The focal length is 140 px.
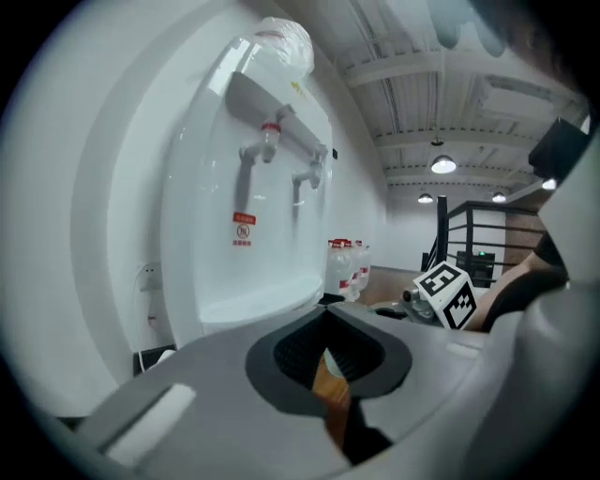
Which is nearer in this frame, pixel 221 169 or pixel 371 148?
pixel 221 169

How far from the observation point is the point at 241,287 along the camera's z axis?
186 mm

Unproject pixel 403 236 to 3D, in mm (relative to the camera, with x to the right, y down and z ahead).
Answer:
(3364, -79, 4085)

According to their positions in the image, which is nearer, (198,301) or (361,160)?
(198,301)

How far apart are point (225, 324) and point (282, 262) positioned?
14.3 centimetres

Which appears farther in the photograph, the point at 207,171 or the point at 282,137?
the point at 282,137

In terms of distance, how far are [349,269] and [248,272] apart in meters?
0.89

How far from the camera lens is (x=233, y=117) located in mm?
148

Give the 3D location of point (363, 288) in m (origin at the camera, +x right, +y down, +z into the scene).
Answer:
(0.620, 0.500, 1.319)

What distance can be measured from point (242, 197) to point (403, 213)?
540.2cm

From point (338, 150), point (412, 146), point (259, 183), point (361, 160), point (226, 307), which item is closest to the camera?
point (226, 307)

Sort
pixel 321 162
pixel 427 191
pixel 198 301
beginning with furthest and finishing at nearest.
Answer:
pixel 427 191 → pixel 321 162 → pixel 198 301

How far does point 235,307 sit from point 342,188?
151.1cm

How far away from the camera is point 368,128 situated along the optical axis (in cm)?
223.1

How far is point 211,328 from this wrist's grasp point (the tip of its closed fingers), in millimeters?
114

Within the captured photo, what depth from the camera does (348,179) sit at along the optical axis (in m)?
1.53

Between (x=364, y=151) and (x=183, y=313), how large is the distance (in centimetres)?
268.1

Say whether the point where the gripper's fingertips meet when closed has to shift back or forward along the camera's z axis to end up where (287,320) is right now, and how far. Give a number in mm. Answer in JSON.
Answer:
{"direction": "back", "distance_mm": 28}

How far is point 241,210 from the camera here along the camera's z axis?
180 mm

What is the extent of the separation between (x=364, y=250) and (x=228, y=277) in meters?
1.34

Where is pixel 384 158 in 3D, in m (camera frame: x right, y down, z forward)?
(2.261, -2.197, 3.223)

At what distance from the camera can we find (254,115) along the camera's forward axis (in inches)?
6.79

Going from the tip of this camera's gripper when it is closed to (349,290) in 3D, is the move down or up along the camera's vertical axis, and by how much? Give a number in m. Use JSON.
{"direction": "down", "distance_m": 0.331}

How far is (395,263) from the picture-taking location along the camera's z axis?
4.16 meters

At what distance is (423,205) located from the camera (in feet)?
12.54

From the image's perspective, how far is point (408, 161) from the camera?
3.11 metres

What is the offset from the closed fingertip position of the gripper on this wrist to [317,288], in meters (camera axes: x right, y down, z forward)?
(0.020, 0.036, 0.137)
